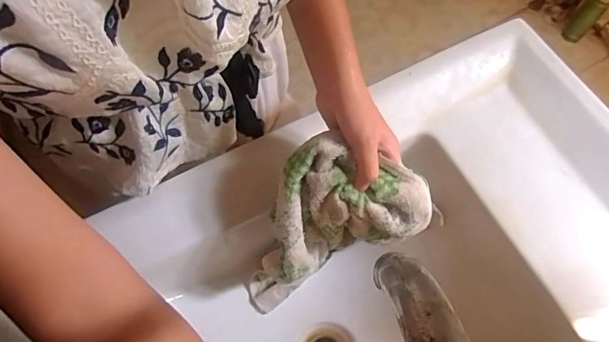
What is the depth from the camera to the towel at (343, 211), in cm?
44.5
